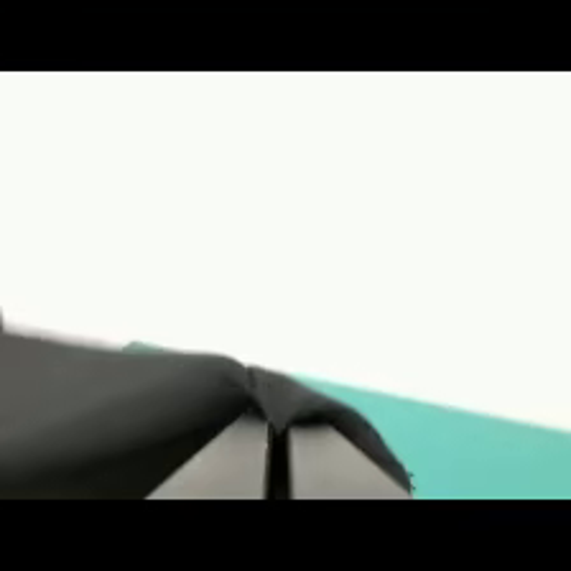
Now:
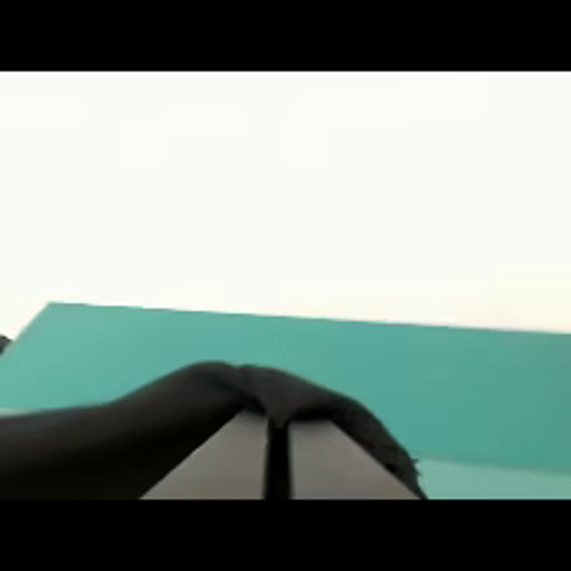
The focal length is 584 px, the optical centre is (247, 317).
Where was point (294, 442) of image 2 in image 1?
on the gripper
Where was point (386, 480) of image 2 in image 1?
on the gripper
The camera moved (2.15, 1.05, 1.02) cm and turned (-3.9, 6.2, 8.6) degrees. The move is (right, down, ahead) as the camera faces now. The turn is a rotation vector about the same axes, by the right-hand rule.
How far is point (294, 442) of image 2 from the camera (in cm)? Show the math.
Match in image 1: it moves with the camera, so can't triangulate
Estimated depth ≈ 13.2 cm
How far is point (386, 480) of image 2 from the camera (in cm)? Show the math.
Match in image 1: it moves with the camera, so can't triangulate
Estimated depth ≈ 10.8 cm
